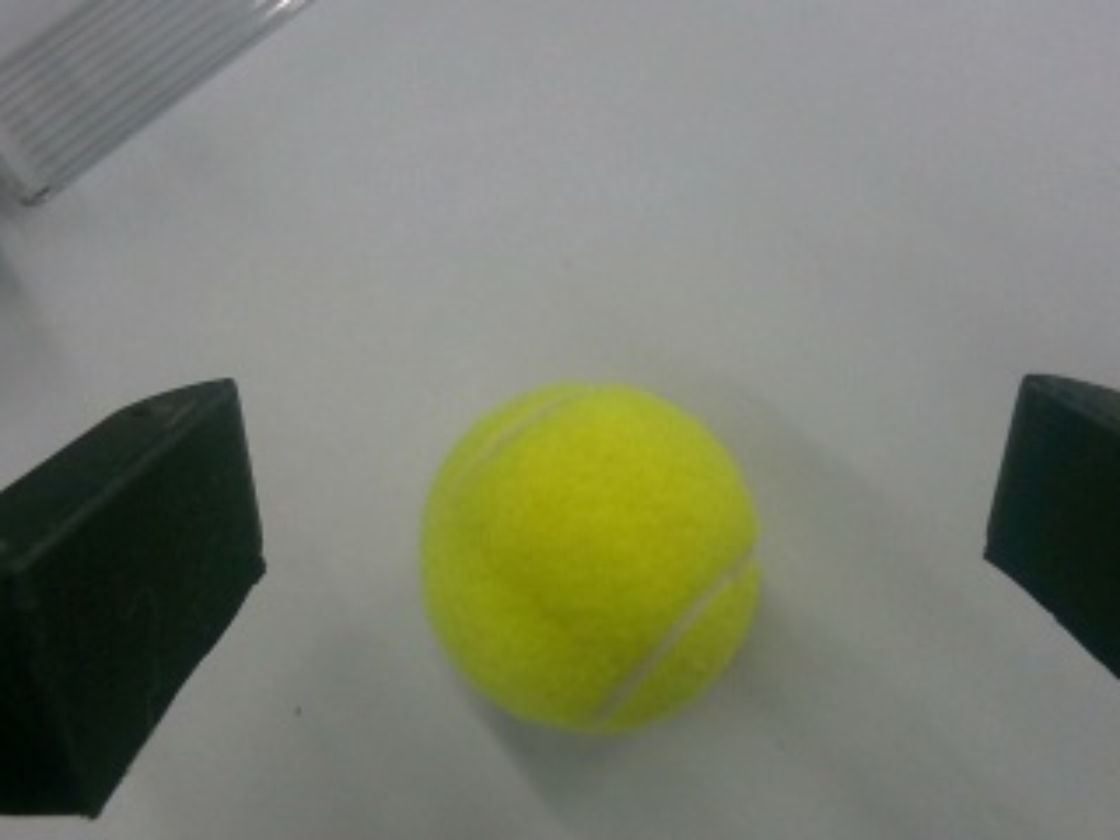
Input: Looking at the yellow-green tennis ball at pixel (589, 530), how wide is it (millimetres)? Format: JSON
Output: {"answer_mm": 58}
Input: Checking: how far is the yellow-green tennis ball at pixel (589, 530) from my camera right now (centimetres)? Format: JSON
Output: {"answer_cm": 12.2}
